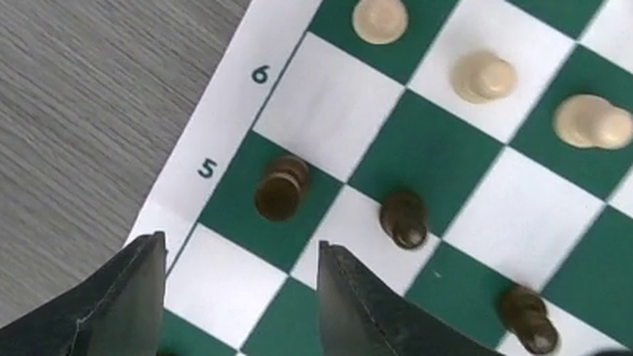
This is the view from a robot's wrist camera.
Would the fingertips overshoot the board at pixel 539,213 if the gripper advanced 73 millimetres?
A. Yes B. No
A
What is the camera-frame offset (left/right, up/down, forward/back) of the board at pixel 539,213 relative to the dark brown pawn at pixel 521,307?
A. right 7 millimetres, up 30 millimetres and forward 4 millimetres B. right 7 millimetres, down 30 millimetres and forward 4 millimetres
A
